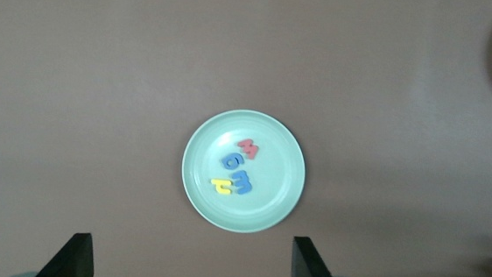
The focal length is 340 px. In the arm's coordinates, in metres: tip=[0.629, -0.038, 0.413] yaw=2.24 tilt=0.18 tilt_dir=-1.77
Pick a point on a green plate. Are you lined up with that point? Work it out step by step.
Green plate: pixel (243, 164)
Spot straight below the gripper: (238, 173)
Offset right in the picture: about 0.008 m
Offset up in the picture: about 0.015 m
Picture right, in the arm's axes = (cos(yaw), sin(yaw)) = (cos(2.24), sin(2.24)) = (-0.620, 0.784)
Picture up, in the arm's axes = (-sin(yaw), cos(yaw)) = (-0.784, -0.620)
Move = offset right * picture right + offset up * picture up = 0.008 * (-0.620, 0.784) + 0.015 * (-0.784, -0.620) = (-0.017, -0.003) m
Target = tip + move = (0.629, -0.038) + (-0.017, -0.003) = (0.612, -0.041) m
Distance to move = sqrt((-0.017)^2 + (-0.003)^2) = 0.017 m
Lined up (within 0.02 m)? 0.017 < 0.02, so yes
